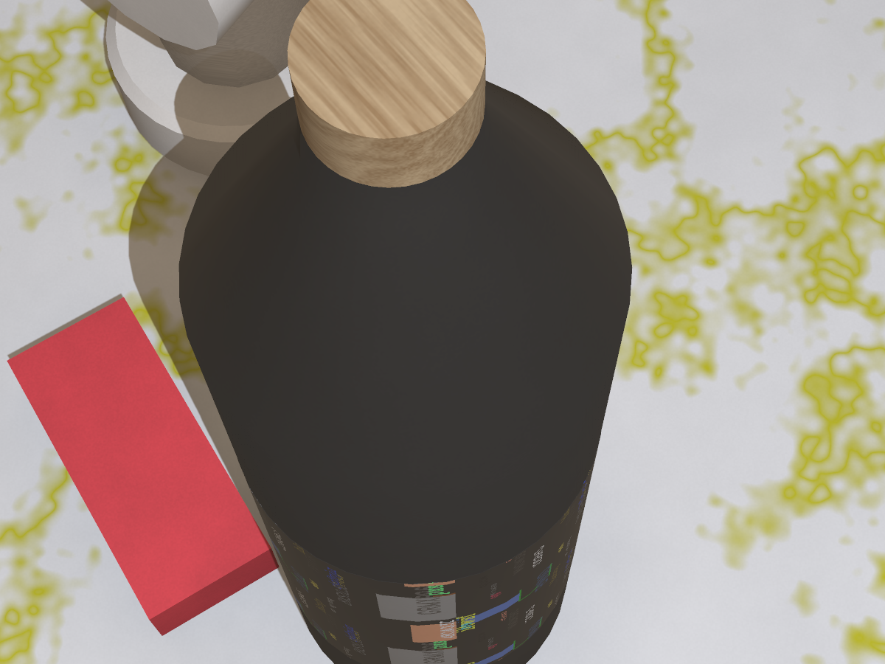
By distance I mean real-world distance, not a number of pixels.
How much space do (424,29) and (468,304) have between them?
0.052m

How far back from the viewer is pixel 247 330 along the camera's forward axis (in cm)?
30.3

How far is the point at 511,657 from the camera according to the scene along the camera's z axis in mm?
500

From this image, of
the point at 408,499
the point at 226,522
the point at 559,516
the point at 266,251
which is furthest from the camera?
the point at 226,522

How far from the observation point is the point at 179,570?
51.9cm

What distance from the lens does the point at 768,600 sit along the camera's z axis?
0.537 metres

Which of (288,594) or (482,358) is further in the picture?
(288,594)

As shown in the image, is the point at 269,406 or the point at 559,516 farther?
the point at 559,516

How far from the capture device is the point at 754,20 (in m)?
0.618

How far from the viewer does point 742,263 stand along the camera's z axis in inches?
22.87

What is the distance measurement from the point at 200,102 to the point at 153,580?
0.161m

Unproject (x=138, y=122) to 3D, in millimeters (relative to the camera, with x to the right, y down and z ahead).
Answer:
(-106, -73, 588)

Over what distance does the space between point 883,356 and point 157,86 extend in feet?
0.857

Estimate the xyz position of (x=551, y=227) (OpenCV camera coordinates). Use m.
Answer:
(0.019, -0.018, 0.296)

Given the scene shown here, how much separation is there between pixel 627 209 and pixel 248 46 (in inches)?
5.62

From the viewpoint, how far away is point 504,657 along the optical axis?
1.613ft

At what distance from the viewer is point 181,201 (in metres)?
0.593
